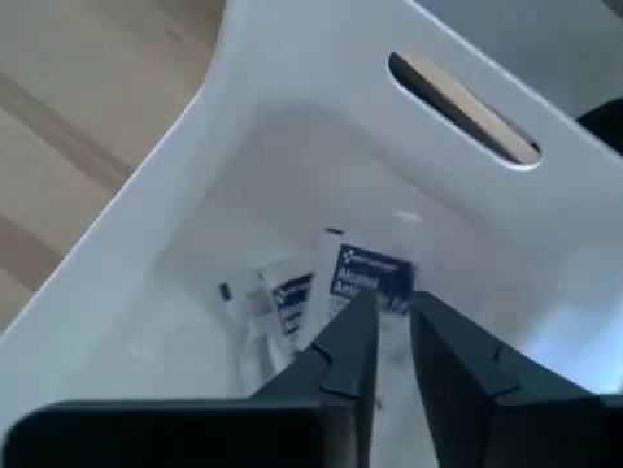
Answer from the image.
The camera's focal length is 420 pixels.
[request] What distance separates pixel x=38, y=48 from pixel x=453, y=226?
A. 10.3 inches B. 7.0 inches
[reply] B
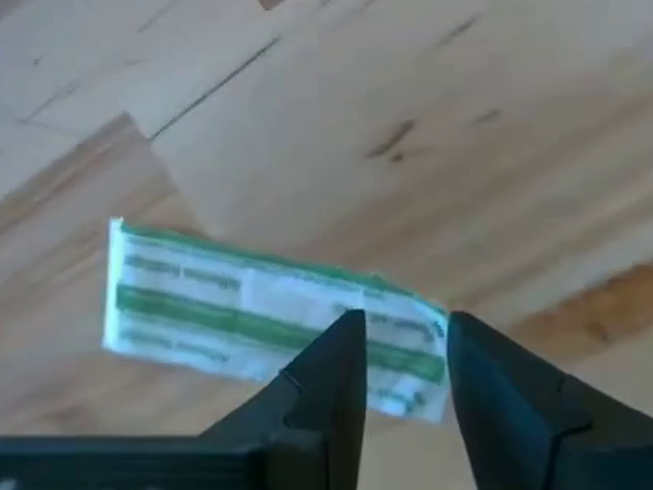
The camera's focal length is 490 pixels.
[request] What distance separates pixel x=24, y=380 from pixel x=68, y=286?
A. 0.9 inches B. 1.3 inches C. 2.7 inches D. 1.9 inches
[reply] B
